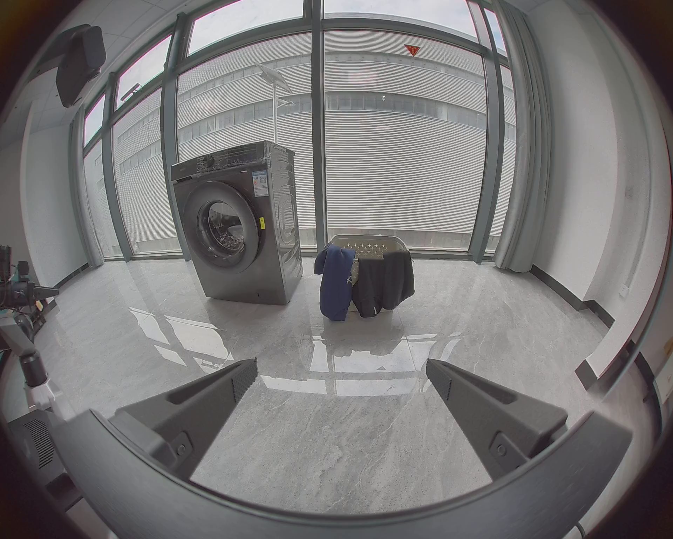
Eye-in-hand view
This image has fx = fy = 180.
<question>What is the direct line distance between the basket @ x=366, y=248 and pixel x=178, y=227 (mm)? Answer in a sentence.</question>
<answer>It's about 1839 millimeters.</answer>
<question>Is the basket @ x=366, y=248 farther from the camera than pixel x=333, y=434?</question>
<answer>yes</answer>
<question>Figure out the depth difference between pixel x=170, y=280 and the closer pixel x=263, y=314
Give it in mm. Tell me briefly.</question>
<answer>By about 329 millimeters.</answer>
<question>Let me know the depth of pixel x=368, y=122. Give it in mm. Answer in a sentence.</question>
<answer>The camera is 1165 millimeters from pixel x=368, y=122.</answer>
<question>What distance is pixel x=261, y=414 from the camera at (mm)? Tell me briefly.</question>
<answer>Around 481 millimeters.</answer>
